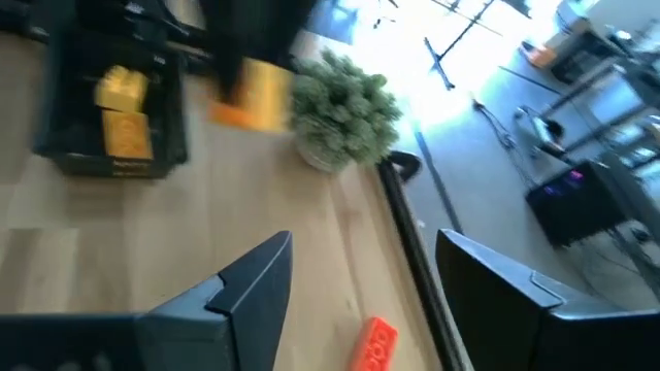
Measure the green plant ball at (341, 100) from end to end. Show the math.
Actual span: about 13.8 cm
Edge pixels: (329, 49), (357, 162)
Span in the image = sqrt((357 - 329)^2 + (162 - 49)^2) = 116 px
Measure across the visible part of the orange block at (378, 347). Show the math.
Actual span: about 4.0 cm
Edge pixels: (356, 341), (393, 352)
Span in the image = sqrt((393 - 356)^2 + (352 - 341)^2) = 39 px
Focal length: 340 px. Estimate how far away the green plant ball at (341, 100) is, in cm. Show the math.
Depth = focal length * actual span / span in the image = 340 * 13.8 / 116 = 40.4 cm
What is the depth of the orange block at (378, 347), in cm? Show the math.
Depth = focal length * actual span / span in the image = 340 * 4.0 / 39 = 34.9 cm
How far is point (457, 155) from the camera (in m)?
2.402
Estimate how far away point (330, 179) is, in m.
0.467
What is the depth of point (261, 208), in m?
0.388
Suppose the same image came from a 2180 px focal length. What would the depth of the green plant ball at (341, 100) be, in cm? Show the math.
Depth = focal length * actual span / span in the image = 2180 * 13.8 / 116 = 259.3 cm
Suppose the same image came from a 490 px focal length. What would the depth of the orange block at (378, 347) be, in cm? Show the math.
Depth = focal length * actual span / span in the image = 490 * 4.0 / 39 = 50.3 cm
